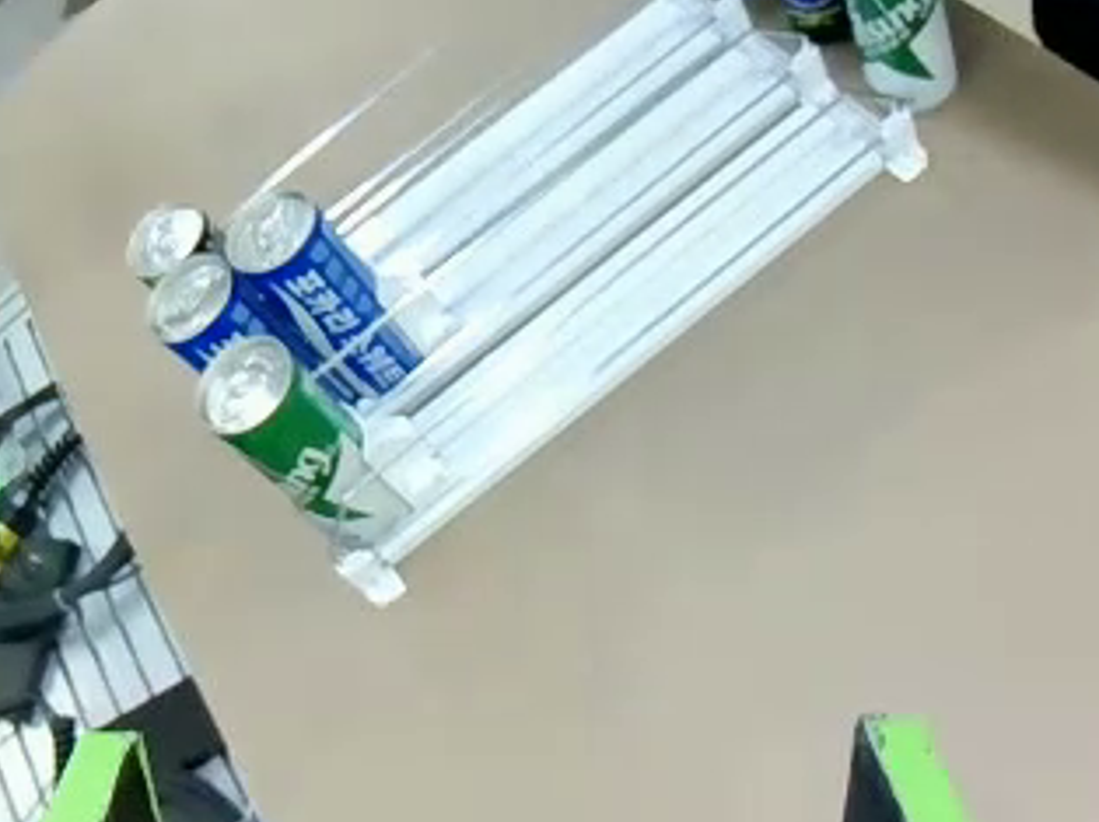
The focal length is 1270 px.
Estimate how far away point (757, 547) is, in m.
0.591
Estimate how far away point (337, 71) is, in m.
0.898
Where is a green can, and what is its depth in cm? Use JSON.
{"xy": [267, 411], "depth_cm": 55.9}
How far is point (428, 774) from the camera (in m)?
0.594
